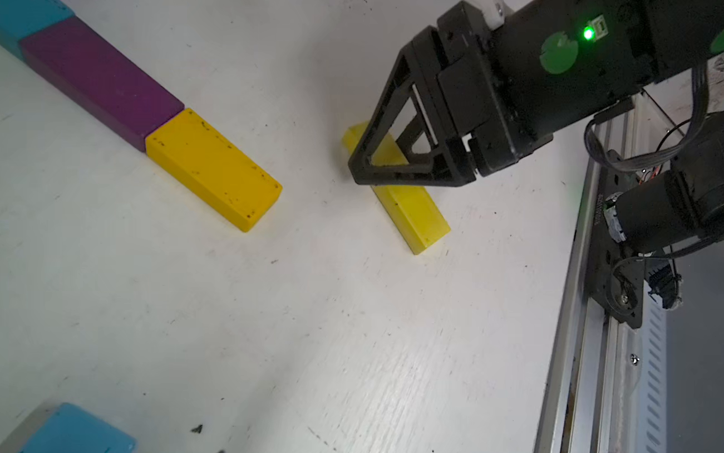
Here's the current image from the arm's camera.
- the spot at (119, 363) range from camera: 16.8 cm
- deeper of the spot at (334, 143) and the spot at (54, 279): The spot at (334, 143)
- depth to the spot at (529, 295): 28.2 cm
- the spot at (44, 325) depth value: 16.5 cm
